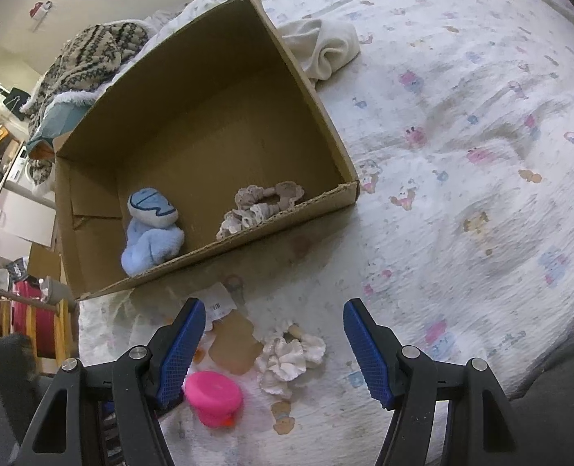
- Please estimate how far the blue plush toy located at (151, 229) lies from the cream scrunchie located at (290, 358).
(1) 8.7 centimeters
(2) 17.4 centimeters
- 2
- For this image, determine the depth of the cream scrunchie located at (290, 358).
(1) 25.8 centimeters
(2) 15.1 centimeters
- 2
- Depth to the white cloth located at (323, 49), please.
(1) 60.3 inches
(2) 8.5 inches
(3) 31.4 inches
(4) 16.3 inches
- 2
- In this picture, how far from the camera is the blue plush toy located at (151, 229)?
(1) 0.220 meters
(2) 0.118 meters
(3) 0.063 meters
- 1
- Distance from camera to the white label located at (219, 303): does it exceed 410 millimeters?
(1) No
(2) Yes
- 1
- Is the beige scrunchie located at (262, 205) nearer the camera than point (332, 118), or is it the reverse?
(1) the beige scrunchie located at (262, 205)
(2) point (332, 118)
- 1
